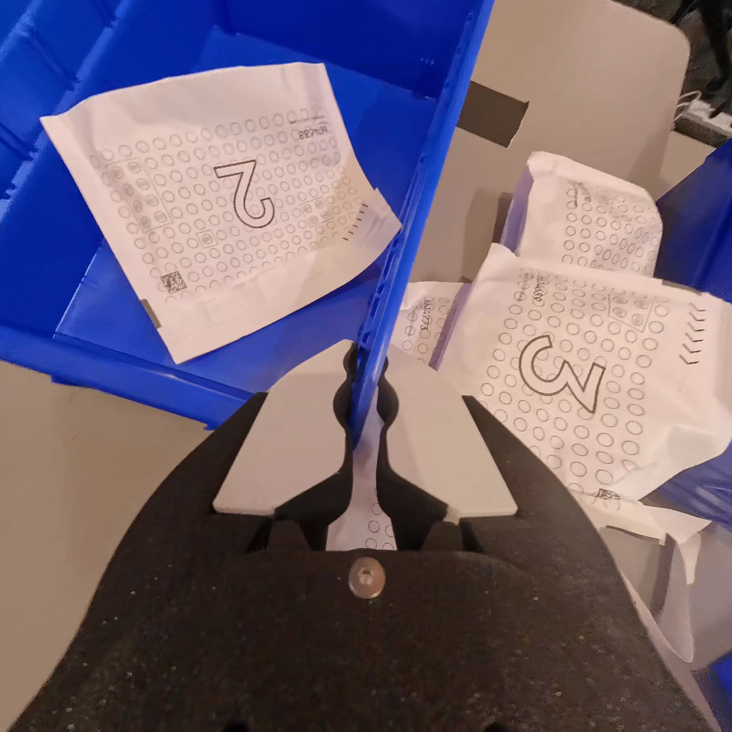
What's the distance to the spot at pixel <591, 48> from the camera position? Roughly is fine. Don't use digits. Twenty-seven centimetres
Could you work out the distance between the spot at pixel <418, 264> and the spot at pixel <516, 343>? Roughly is fine. Don't use digits. Eleven centimetres
How far would I have to move to get from the spot at pixel <135, 112> to the spot at pixel <19, 482> in a straight line? Roughly is fine. Don't use digits. Twenty-two centimetres
Say which is more distant from the camera: the spot at pixel <694, 528> or the spot at pixel <418, 264>. The spot at pixel <418, 264>
Depth to the spot at pixel <19, 482>, please. Roughly is fine. Don't use digits. Eighteen centimetres
What distance is the spot at pixel <528, 292> from the camera at? Roughly is fine. Don't use digits. Sixteen centimetres
How far back from the lens is the spot at pixel <135, 112>? Roughly is fine. Don't use digits. Seventeen centimetres
